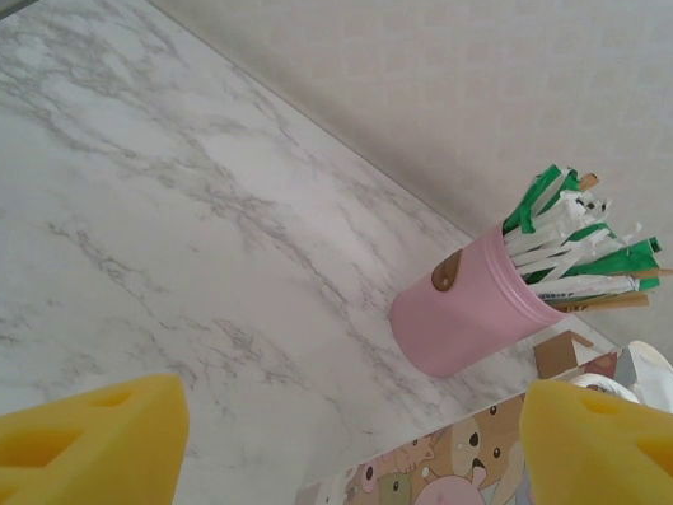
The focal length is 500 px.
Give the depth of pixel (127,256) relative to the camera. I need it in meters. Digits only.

0.392

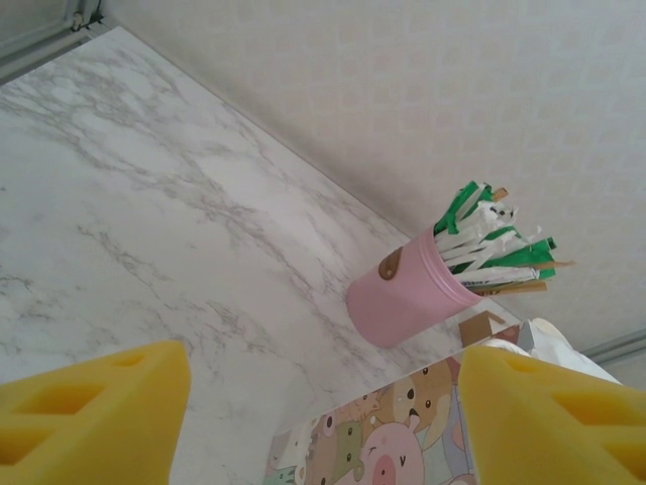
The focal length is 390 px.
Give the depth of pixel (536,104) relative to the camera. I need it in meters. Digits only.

0.558

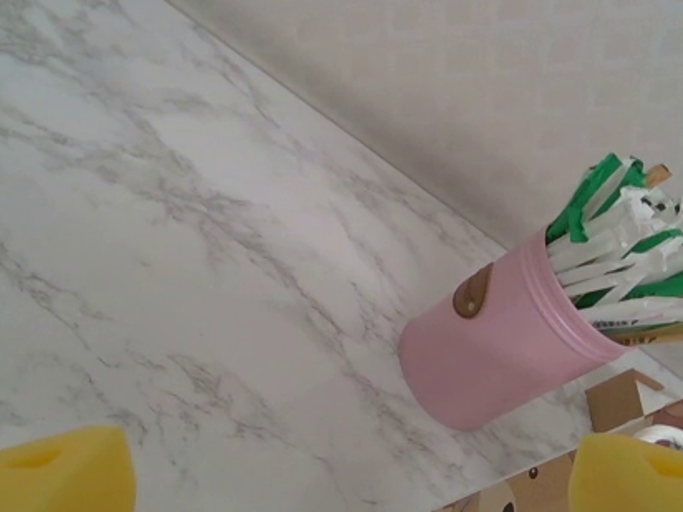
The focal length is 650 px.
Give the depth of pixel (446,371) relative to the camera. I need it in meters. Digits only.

0.493

